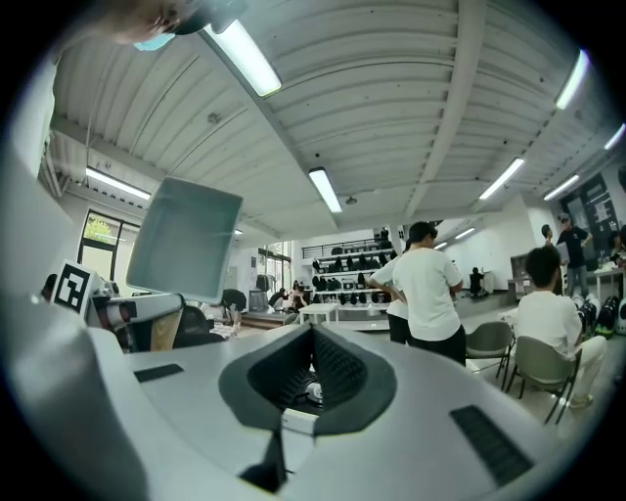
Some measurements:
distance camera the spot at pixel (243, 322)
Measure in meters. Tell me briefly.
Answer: It's 3.99 metres away.
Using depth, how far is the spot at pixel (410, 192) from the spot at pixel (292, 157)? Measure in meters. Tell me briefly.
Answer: Roughly 2.57 metres in a straight line.
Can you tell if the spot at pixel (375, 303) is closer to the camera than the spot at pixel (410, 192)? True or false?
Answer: false
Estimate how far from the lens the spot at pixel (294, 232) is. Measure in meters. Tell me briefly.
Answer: 4.52 metres.
